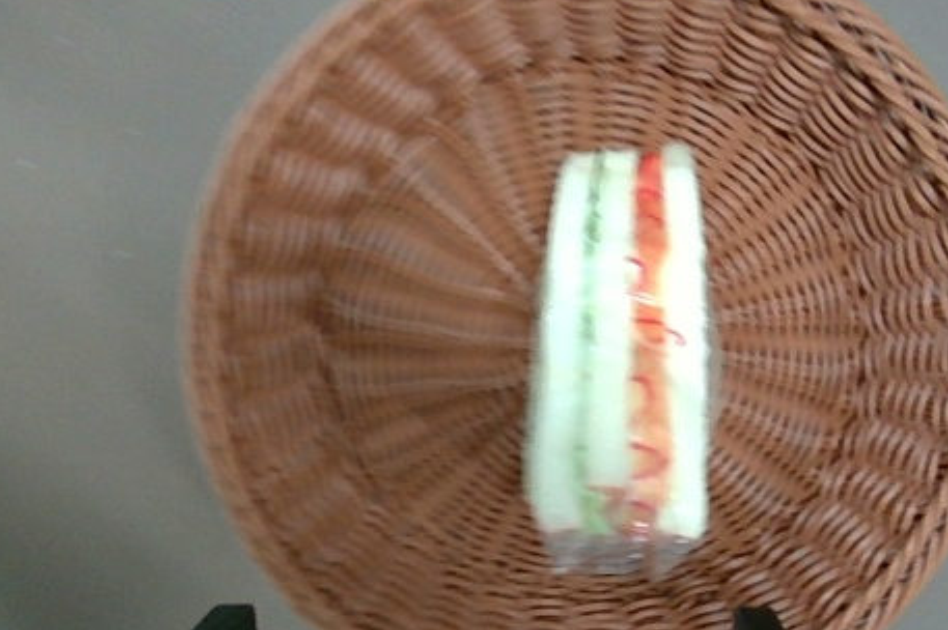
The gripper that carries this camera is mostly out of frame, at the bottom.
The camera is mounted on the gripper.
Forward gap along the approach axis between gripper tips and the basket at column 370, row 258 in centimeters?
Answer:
17.0
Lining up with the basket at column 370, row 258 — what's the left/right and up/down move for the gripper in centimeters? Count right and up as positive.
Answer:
(-6.3, 6.6)
